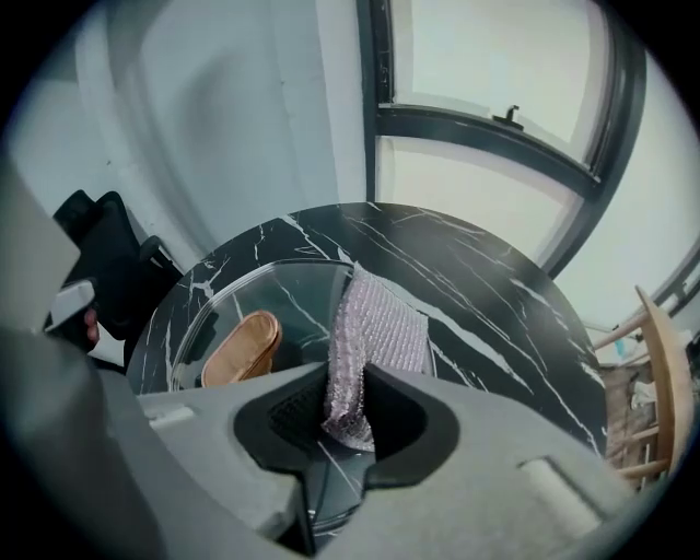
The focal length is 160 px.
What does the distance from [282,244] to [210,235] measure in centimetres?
78.6

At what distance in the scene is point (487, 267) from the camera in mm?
220

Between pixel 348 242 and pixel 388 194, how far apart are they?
0.508m

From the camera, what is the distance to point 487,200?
0.512 metres

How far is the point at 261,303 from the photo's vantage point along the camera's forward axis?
0.206 meters

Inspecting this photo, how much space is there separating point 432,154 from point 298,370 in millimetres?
710

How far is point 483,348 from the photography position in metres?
0.148

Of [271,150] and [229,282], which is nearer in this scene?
[229,282]

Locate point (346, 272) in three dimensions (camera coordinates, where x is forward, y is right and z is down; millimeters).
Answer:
(229, -8, -10)

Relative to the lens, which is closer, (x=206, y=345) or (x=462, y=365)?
(x=462, y=365)

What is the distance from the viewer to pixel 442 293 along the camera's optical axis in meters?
0.198

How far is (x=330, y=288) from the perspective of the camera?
0.704 feet

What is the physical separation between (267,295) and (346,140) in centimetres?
37.5

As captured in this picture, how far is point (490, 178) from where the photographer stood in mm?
447

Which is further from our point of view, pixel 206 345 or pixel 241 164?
pixel 241 164

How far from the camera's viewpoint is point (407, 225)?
29.7 cm

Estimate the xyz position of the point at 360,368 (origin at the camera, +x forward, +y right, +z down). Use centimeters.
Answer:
(9.3, 0.5, 5.4)

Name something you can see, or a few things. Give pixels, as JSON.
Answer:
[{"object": "glass lid", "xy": [280, 290]}]
